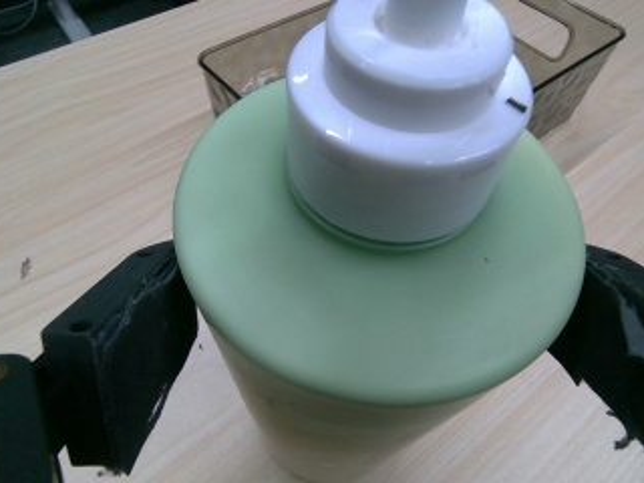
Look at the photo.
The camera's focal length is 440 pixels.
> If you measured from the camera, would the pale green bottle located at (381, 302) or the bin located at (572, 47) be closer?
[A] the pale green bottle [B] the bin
[A]
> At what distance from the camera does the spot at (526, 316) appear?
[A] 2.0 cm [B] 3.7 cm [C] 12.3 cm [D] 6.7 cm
[D]
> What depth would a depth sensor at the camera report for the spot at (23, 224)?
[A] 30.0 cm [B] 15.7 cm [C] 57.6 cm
[A]
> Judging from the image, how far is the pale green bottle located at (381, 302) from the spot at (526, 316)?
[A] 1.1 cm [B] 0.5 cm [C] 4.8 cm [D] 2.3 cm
[D]
